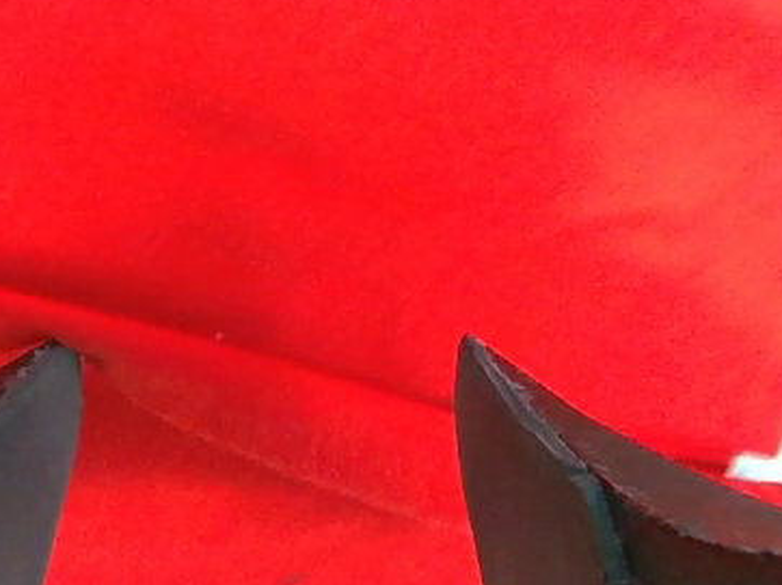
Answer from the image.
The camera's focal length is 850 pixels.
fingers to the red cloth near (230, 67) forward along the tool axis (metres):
0.05
